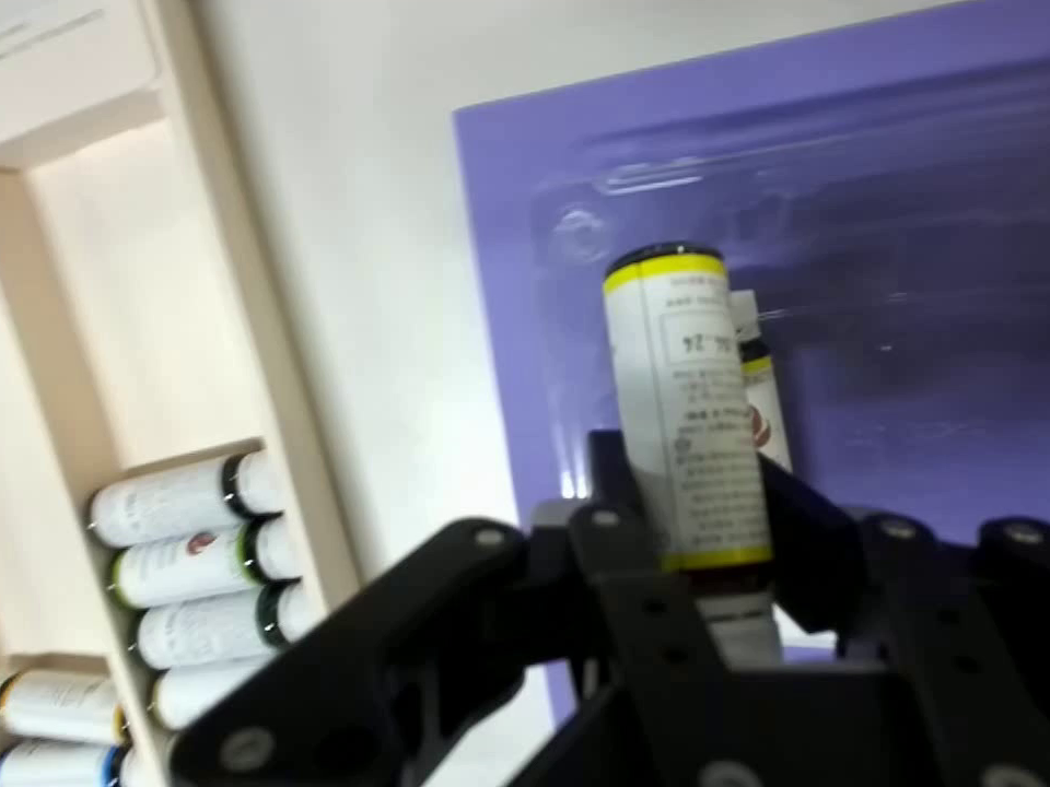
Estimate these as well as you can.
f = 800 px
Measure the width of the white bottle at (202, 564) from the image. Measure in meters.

0.022 meters

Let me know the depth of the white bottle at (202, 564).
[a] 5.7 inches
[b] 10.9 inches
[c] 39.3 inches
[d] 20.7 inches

[b]

